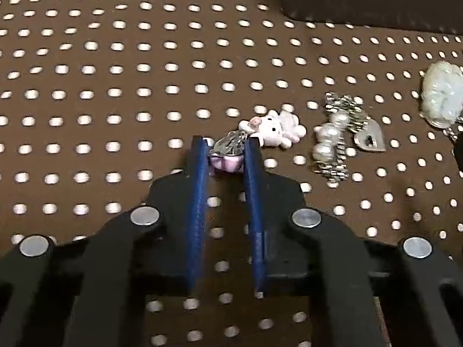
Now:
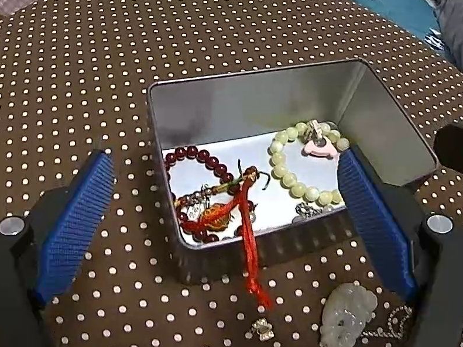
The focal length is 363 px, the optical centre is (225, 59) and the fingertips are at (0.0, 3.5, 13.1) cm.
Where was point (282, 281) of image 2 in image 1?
[384, 43]
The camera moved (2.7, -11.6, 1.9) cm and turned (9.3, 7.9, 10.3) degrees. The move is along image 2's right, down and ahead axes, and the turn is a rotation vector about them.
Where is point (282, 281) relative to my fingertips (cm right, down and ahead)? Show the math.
In image 1: (384, 43)
Lens distortion: too large to triangulate
Depth by eye ≈ 17.3 cm
Right of the camera ≈ 3.2 cm
Down from the camera ≈ 12.4 cm
From the fingertips = (right, down, depth) - fingertips = (3.2, 12.4, 17.3) - (0.0, 3.5, 13.1) = (3.2, 8.9, 4.2) cm
Is that point where the fingertips would close? no
